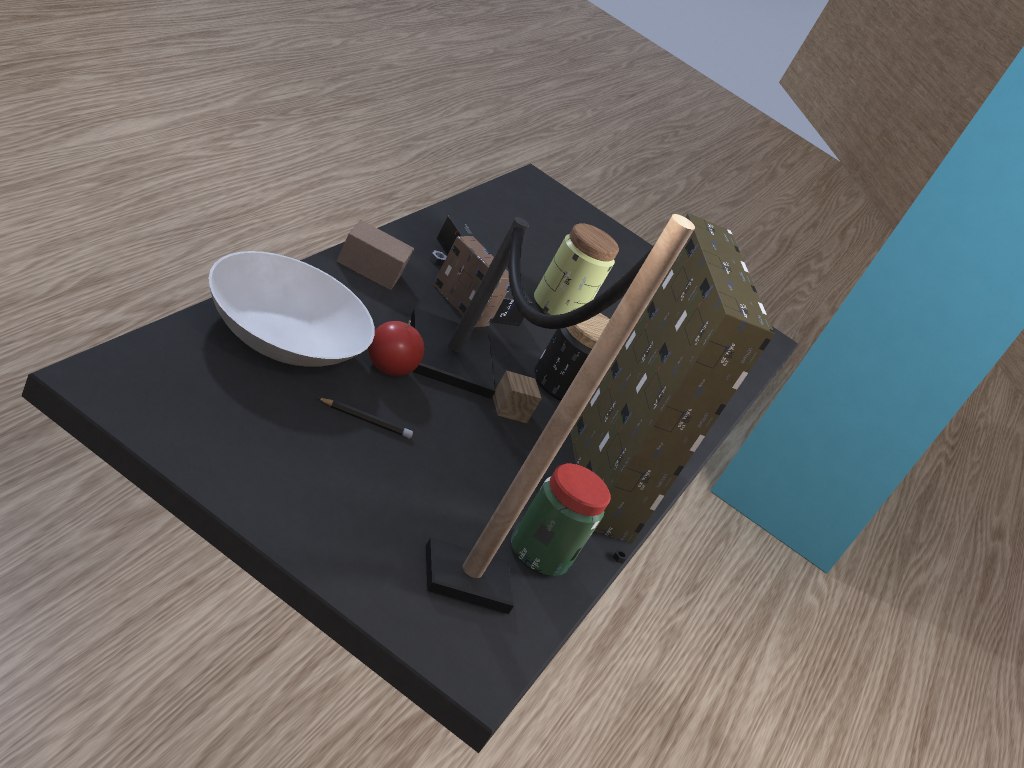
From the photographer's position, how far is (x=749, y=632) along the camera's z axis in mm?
2590

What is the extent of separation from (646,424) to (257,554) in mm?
419

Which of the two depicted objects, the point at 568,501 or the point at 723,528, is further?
the point at 723,528

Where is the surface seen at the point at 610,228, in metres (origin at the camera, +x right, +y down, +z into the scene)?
(0.156, -0.247, 2.063)

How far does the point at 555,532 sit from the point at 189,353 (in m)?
0.408

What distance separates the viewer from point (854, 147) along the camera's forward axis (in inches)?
223.69

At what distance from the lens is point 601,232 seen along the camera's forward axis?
171.4 cm

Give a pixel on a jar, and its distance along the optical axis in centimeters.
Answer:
[560, 519], 123.5 centimeters

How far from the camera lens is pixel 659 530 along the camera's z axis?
2.736 meters

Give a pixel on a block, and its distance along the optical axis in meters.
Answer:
(516, 397), 1.461 meters

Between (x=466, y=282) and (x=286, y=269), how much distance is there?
0.252m

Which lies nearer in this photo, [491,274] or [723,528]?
[491,274]

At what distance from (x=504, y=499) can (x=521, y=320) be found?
530 mm

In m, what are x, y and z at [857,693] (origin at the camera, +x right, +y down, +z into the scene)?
(0.688, 0.616, 2.592)

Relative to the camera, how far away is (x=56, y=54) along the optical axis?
126.32 inches

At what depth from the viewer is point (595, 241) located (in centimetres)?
168.2

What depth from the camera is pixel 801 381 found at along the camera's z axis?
9.125 feet

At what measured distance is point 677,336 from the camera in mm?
1320

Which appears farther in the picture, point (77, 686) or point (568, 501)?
point (77, 686)
